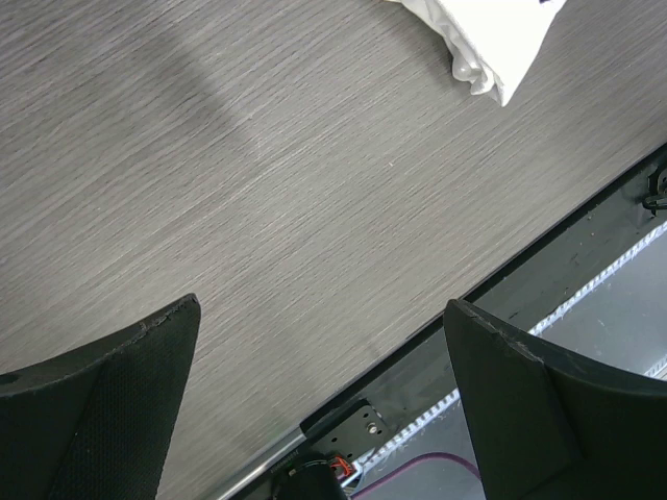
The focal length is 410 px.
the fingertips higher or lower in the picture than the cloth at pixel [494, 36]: Lower
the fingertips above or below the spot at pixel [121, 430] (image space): Above
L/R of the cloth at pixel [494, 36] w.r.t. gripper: Right
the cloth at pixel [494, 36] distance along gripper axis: 7.8 in
